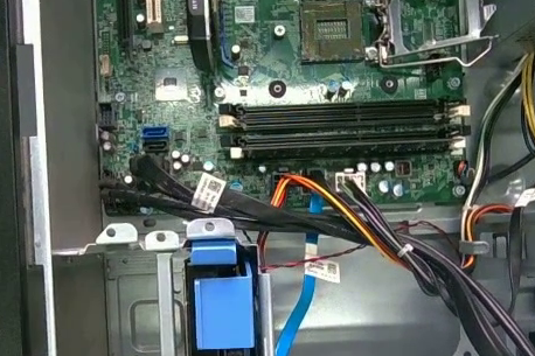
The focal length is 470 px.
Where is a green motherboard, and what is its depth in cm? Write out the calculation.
Location: (289, 90)
Endpoints: (99, 80), (463, 80)
Apparent size = 463 - 99 = 364 px
Real size ≈ 24.4 cm
Depth = focal length × real size / apparent size = 470 × 24.4 / 364 = 31.5 cm
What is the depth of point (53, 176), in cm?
16.8
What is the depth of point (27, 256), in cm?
15.9
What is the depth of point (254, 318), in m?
0.176
